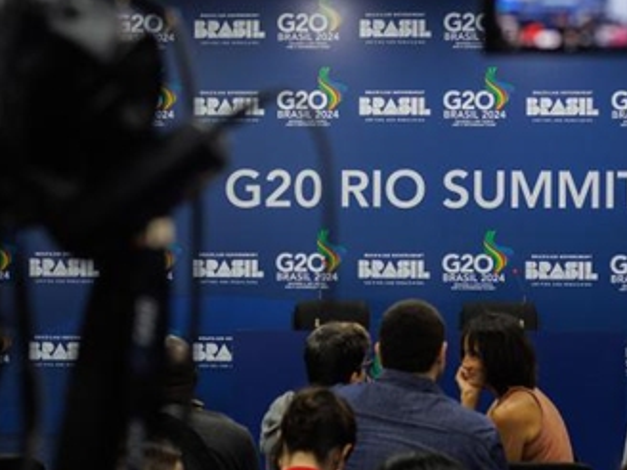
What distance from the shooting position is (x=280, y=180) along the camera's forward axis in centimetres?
817

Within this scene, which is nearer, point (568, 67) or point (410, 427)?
point (410, 427)

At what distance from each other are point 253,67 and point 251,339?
2.33 m

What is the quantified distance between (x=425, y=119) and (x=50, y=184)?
718 centimetres

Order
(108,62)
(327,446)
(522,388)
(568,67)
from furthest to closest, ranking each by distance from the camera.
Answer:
1. (568,67)
2. (522,388)
3. (327,446)
4. (108,62)

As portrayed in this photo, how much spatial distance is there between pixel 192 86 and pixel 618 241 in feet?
23.2

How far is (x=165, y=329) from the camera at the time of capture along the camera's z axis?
1.14m

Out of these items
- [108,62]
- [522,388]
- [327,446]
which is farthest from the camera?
[522,388]

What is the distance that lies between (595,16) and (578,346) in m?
5.69

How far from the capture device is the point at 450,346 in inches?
308

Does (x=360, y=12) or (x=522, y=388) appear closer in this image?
(x=522, y=388)

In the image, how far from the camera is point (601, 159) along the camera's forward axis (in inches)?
312

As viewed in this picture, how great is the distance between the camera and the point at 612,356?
671 centimetres

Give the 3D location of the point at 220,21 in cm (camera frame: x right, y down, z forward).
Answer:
(-61, -141, 829)

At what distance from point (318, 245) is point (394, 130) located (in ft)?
2.96

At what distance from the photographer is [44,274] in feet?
27.6

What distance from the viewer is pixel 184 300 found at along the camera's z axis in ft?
25.9

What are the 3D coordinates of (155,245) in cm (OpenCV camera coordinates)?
(-14, 1, 113)

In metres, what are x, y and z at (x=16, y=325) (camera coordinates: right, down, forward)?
(-0.27, 0.08, 1.18)

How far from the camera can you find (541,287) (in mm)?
7926

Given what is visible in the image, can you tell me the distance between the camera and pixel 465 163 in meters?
8.06

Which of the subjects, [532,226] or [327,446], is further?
[532,226]

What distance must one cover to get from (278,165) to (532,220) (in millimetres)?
1685
